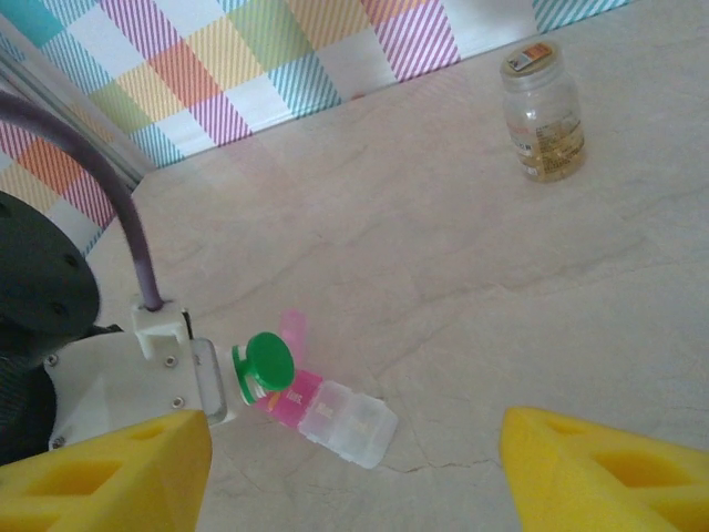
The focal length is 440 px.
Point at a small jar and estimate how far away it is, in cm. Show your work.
Position in the image: (544, 112)
Edges: (530, 44), (554, 180)
Size in pixels = √((554 − 530)² + (180 − 44)²) = 138 px
Real size ≈ 10.2 cm
Distance from the camera = focal length × real size / size in pixels = 440 × 10.2 / 138 = 32.5 cm
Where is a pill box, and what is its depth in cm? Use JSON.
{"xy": [339, 412], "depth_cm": 28.5}
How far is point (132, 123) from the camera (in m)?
0.773
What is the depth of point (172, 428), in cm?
7.9
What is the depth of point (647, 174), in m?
0.306
